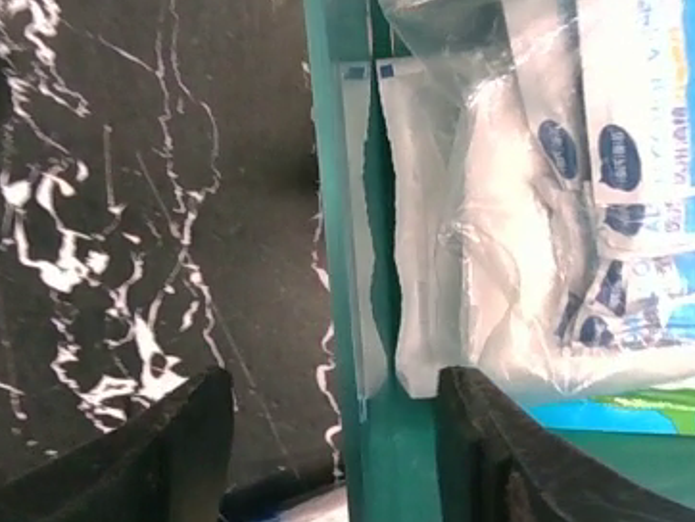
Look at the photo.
Q1. Which has the lower depth value, the spot at [52, 373] or the spot at [634, 164]? Return JSON.
A1. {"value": "spot at [634, 164]"}

Q2. Estimate the depth separation of the spot at [194, 102] relative to the spot at [688, 144]. Use millimetres. No need to be exact. Return JSON.
A2. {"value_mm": 80}

Q3. Range to the spot at [586, 4] (millimetres)? No need to be exact. Return JSON.
A3. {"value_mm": 157}

Q4. Is distance camera to the spot at [258, 25] smaller than 400 mm? Return JSON.
A4. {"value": true}

Q5. Where along the depth axis is the spot at [260, 250], counting from the camera (millimetres)? No need to be exact. Return JSON.
A5. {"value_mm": 252}

Q6. So how far is the spot at [194, 102] from the spot at [52, 373] (millimetres)? No need to be exact. Return JSON.
A6. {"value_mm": 111}

